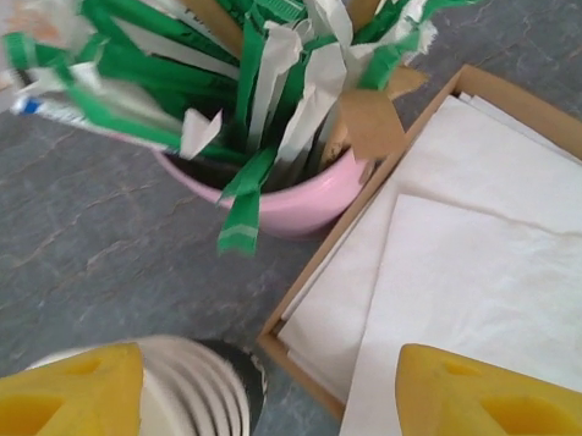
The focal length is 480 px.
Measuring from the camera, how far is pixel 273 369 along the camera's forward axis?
33.8 cm

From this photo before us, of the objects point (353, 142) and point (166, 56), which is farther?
point (166, 56)

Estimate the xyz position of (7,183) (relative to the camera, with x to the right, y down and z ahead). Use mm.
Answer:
(-242, -29, 395)

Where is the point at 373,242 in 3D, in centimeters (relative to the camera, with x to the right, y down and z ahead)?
(5.4, 1.6, 31.8)

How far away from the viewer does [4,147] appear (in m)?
0.400

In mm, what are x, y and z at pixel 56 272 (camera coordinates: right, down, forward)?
(-187, 44, 376)

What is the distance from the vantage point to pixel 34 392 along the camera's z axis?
71 mm

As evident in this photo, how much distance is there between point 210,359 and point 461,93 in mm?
230

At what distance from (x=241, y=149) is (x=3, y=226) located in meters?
0.265

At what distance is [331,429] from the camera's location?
328 mm

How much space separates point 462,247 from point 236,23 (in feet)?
0.637

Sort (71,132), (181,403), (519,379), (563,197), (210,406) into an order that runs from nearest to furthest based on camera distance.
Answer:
1. (519,379)
2. (181,403)
3. (210,406)
4. (563,197)
5. (71,132)

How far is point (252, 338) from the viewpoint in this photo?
0.344 metres

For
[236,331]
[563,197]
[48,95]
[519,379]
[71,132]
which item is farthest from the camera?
[71,132]

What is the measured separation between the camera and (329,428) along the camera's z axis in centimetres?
32.8

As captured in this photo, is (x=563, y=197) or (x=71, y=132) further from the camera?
(x=71, y=132)

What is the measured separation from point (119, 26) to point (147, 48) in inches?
0.79

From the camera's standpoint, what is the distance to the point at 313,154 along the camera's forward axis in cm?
19.3

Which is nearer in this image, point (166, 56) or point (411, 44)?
point (411, 44)

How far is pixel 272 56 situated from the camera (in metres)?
0.145

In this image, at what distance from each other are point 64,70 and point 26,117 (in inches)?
11.76

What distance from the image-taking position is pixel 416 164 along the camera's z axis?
0.319 m

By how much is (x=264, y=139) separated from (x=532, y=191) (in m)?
0.186
